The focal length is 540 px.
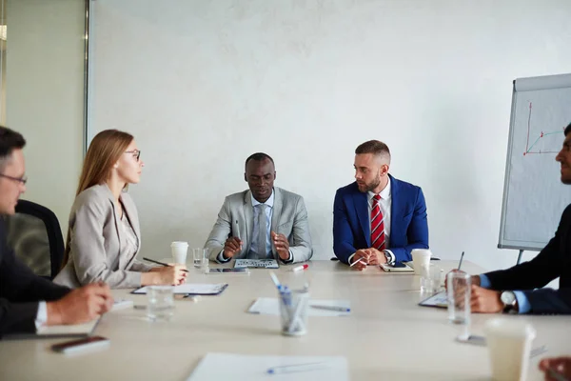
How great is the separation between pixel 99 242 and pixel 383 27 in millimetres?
2967

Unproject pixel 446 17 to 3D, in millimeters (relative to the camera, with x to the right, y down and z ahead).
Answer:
(1267, -1356, 4250)

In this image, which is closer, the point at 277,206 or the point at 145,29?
the point at 277,206

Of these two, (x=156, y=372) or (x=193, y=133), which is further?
(x=193, y=133)

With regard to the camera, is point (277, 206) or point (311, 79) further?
point (311, 79)

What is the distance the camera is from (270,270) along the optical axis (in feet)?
9.03

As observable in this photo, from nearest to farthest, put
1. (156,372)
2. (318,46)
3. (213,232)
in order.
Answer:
(156,372) < (213,232) < (318,46)

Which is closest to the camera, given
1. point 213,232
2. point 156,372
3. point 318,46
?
point 156,372

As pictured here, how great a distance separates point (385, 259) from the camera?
297 centimetres

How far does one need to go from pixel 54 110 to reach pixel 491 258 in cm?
368

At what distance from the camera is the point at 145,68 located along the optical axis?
170 inches

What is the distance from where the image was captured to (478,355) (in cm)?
139

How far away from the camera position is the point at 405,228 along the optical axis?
3.39 metres

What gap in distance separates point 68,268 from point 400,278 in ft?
4.88

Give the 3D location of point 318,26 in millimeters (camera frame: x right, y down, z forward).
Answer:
(259, -1295, 4270)

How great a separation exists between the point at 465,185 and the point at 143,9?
2.92 m

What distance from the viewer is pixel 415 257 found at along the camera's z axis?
2.65 metres

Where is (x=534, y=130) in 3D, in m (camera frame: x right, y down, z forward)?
(1.74, -0.42, 3.78)

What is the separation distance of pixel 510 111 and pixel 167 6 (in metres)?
2.80

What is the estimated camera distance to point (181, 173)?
435 centimetres

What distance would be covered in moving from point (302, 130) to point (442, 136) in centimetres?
110

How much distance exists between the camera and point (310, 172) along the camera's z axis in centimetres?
432

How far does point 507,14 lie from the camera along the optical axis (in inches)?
166
